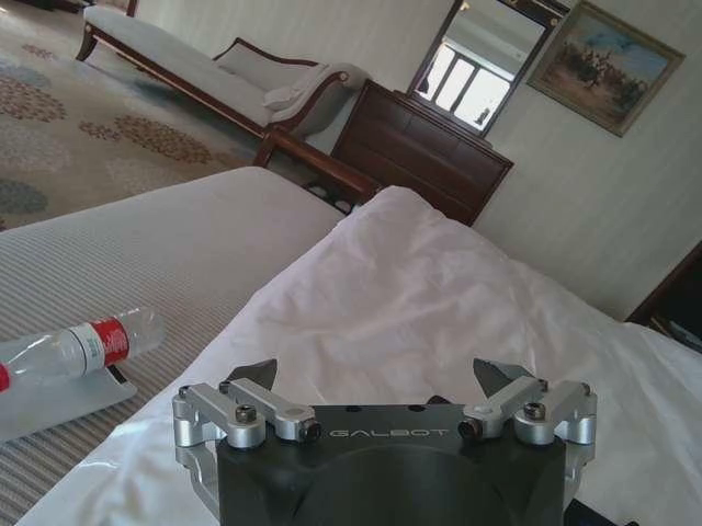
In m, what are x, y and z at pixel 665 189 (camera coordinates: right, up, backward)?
(2.285, 0.582, -3.121)

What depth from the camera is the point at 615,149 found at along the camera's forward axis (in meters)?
3.112

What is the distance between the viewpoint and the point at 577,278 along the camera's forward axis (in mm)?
3460

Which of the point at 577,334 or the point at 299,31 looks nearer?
the point at 577,334

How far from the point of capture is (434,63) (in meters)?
3.152

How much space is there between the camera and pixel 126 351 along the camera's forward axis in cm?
56.7

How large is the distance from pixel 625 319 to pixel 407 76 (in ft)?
8.498

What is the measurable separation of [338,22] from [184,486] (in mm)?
3546

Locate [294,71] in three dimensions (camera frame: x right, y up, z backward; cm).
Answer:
(-44.0, 152.3, -332.9)

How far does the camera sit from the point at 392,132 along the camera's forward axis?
9.750 ft

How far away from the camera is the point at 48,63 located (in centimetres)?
267.7

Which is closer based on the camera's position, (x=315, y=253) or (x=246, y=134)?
(x=315, y=253)

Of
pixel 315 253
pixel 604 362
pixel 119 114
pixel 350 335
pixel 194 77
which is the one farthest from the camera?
pixel 194 77

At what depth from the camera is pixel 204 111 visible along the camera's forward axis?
11.251 feet

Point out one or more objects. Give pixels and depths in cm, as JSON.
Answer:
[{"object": "white duvet", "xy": [439, 297], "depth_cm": 89.6}]

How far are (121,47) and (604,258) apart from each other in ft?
12.621

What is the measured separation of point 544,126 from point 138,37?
291.5 centimetres

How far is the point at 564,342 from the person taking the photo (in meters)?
1.055
